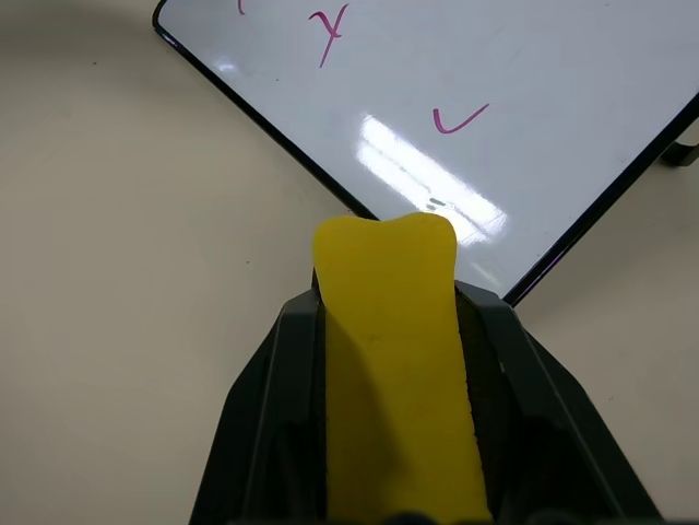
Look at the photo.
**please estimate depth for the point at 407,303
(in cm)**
8.6

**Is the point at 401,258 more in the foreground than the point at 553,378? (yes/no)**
No.

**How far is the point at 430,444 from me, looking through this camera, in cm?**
7.6

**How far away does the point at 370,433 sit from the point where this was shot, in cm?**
7.7

